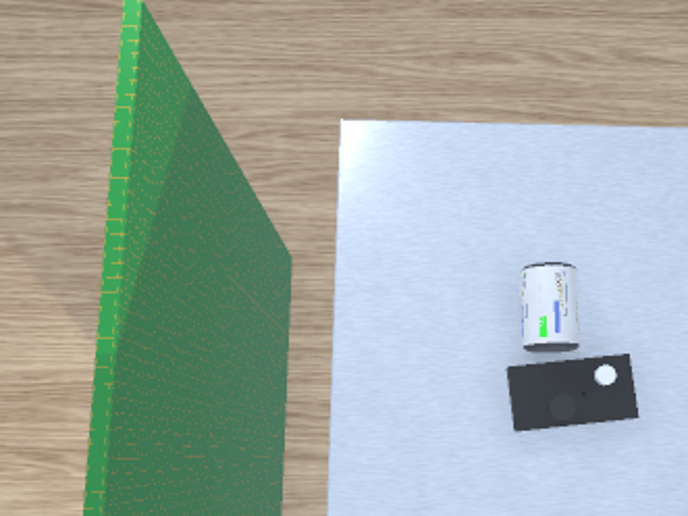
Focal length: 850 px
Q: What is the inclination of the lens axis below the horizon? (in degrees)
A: Around 76 degrees.
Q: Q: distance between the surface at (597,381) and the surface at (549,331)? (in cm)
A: Around 10 centimeters.
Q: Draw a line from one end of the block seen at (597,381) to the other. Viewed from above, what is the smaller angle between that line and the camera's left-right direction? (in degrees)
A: Around 5 degrees.
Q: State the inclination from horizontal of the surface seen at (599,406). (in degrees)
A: Around 0 degrees.
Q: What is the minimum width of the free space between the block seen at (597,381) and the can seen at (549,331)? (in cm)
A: Around 1 centimeter.
